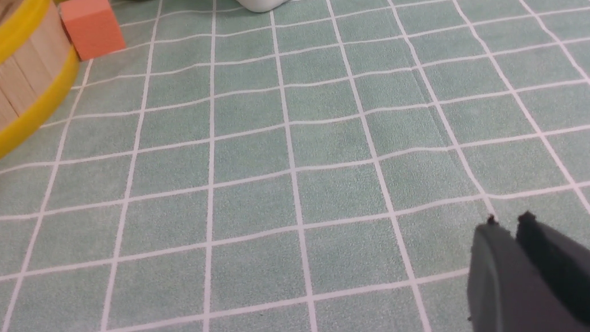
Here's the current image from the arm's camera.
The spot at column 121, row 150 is 0 millimetres above the table.
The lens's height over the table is 219 millimetres.
